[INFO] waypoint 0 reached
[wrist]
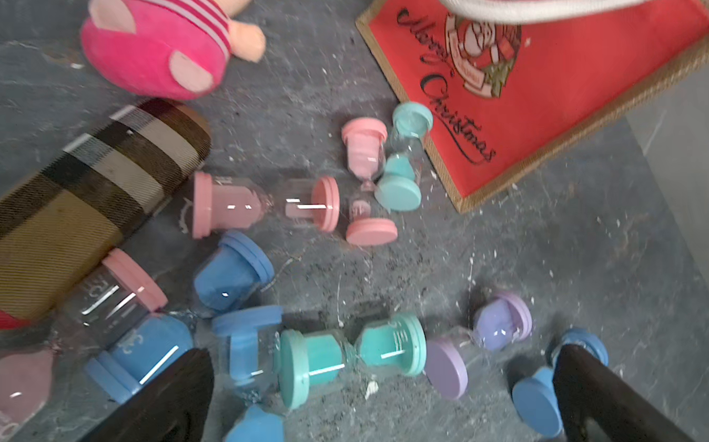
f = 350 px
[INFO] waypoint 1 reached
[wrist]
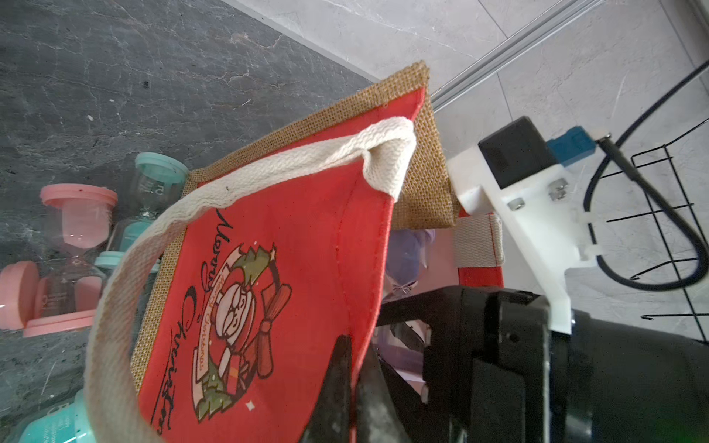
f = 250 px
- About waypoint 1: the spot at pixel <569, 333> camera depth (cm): 8
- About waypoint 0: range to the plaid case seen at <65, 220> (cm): 22
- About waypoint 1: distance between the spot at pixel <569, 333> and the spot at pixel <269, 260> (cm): 14
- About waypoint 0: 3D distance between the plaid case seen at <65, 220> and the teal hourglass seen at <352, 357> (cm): 20
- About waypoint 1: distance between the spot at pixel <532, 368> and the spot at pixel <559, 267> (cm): 5
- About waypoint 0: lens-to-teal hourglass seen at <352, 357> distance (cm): 29
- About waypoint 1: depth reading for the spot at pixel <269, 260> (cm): 15
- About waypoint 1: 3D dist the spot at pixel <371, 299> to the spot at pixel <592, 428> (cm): 8
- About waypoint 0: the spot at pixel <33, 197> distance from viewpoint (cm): 22
